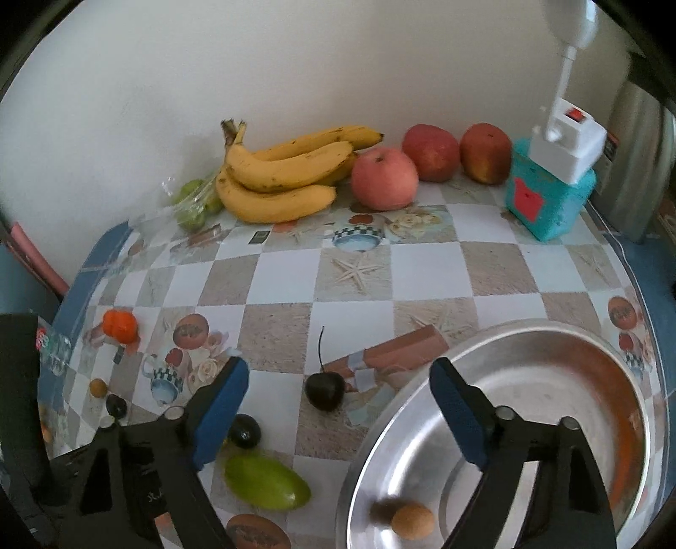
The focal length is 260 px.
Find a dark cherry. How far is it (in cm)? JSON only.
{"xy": [324, 390], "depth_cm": 15.7}
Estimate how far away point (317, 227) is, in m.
0.27
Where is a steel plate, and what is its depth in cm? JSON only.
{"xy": [549, 338], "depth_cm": 12.9}
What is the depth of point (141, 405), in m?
0.19
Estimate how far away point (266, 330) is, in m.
0.21
